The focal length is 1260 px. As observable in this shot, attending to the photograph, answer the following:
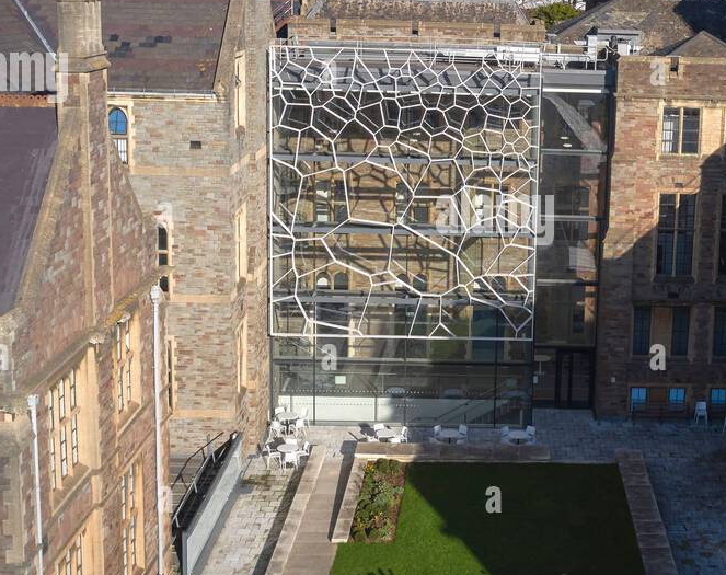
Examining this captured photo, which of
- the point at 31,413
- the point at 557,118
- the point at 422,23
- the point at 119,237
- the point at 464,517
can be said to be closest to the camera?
the point at 31,413

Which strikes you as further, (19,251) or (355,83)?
(355,83)

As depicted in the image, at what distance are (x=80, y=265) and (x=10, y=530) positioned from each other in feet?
13.3

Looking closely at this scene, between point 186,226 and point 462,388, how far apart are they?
9.24 metres

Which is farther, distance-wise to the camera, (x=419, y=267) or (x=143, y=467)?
(x=419, y=267)

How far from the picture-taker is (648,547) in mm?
26364

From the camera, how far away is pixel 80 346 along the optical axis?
1854 cm

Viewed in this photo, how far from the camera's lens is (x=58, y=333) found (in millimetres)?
17795

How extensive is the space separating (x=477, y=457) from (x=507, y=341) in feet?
12.3

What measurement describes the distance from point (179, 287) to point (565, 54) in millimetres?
15563

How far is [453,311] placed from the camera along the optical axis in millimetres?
34380

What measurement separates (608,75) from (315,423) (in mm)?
12561

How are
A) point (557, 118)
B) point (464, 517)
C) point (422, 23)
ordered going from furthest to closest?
point (422, 23) > point (557, 118) > point (464, 517)

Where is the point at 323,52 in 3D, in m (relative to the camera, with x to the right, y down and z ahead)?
(-1.06, -6.41, 34.39)

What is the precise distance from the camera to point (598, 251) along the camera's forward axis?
34462 mm

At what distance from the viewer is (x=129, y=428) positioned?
21291mm

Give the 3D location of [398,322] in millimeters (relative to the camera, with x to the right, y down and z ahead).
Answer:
(968, 958, 34483)

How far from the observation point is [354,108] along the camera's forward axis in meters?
33.5

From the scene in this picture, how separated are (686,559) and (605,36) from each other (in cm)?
2489

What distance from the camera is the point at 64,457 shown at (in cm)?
1825

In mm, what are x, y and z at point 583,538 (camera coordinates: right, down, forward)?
(4799, 5483, 27189)

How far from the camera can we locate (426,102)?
33745mm

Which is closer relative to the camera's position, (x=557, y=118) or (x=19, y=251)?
(x=19, y=251)
